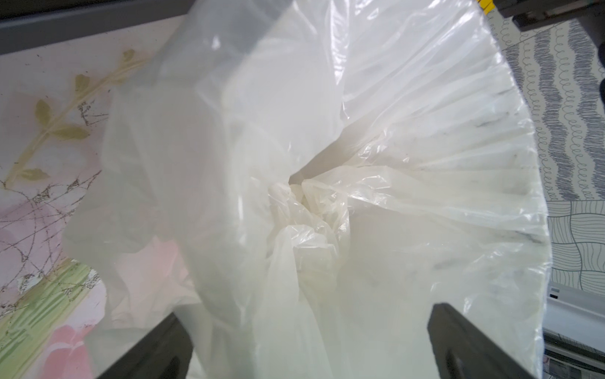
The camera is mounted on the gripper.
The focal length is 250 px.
The distance from the camera to point (599, 29) is five inches.
The straight-line distance between point (464, 223) and point (433, 157) is two inches.
Point (501, 318) and point (537, 236) are two inches apart.
The estimated depth of point (462, 40) from the camera is five inches.
